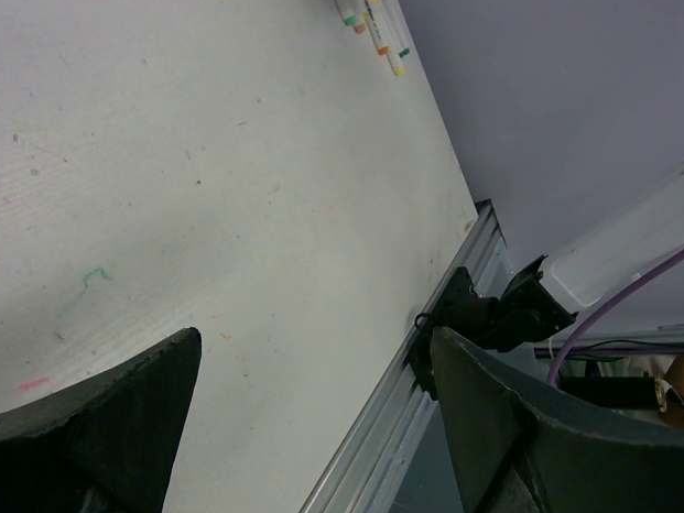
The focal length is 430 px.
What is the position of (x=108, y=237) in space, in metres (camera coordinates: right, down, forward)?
(-0.136, -0.011, 0.250)

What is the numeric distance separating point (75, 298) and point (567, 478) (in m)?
0.245

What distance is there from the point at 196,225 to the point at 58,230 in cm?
8.5

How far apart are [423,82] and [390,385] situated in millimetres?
441

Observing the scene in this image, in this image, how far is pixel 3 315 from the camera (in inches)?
8.10

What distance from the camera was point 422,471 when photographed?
45.2 cm

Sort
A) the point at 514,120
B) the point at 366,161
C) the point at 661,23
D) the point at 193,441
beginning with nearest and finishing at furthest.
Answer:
the point at 193,441 < the point at 366,161 < the point at 661,23 < the point at 514,120

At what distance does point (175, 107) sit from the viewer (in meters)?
0.300

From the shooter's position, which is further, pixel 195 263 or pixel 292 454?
pixel 292 454

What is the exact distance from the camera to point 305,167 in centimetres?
39.7

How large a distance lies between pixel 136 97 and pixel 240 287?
0.475ft

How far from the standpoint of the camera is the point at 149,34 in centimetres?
29.3

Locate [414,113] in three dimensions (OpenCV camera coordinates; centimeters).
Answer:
(10.0, -19.6, 59.2)

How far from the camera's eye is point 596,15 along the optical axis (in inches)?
21.67

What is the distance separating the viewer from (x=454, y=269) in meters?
0.605

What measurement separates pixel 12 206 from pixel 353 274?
0.278 metres

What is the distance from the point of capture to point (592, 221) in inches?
26.86

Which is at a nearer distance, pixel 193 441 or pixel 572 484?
pixel 572 484

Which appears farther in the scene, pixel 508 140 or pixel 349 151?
pixel 508 140

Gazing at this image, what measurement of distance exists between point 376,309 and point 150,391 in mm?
352

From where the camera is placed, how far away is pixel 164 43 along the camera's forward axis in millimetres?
302

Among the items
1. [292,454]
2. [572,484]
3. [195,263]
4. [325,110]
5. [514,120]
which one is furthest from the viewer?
[514,120]

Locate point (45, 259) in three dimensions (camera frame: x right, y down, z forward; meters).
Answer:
(-0.155, 0.001, 0.223)
